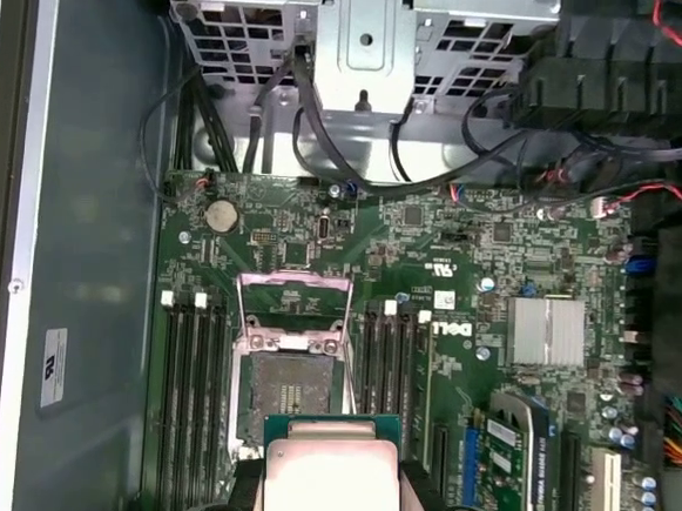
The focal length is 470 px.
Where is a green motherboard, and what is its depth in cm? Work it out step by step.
Location: (451, 306)
Edge pixels: (150, 344), (616, 377)
Size in pixels = √((616 - 150)² + (377 - 344)²) = 467 px
True size ≈ 29.8 cm
Depth = focal length · true size / size in pixels = 470 · 29.8 / 467 = 30.0 cm
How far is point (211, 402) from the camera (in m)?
0.291
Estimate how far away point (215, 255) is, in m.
0.299
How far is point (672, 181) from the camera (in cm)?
26.6
